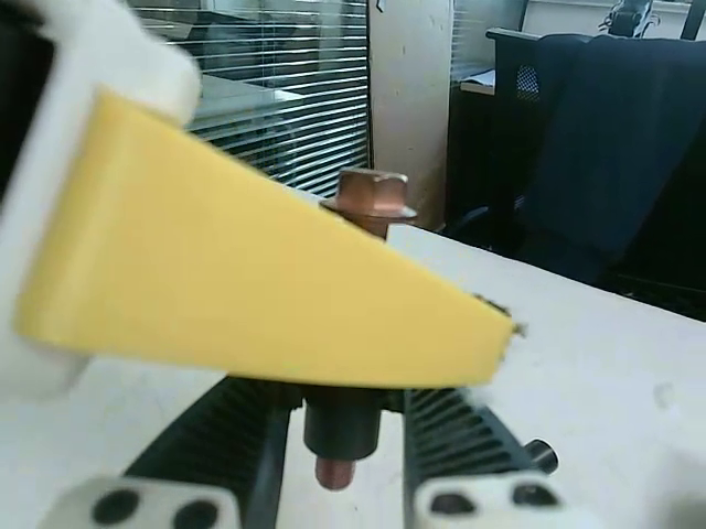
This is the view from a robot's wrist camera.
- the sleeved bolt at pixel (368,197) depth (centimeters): 11
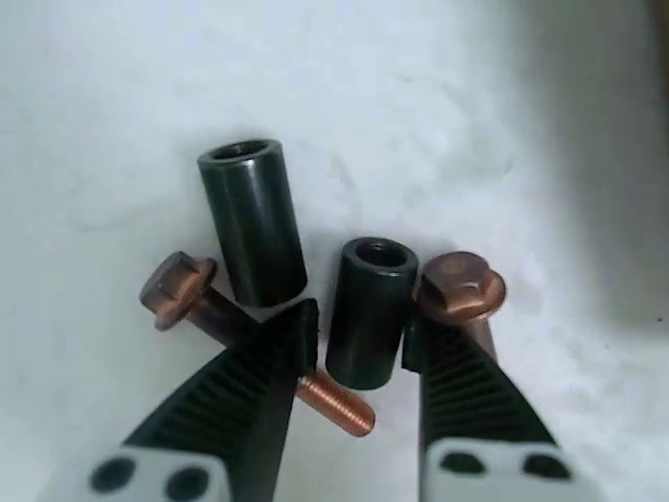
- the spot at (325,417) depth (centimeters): 15
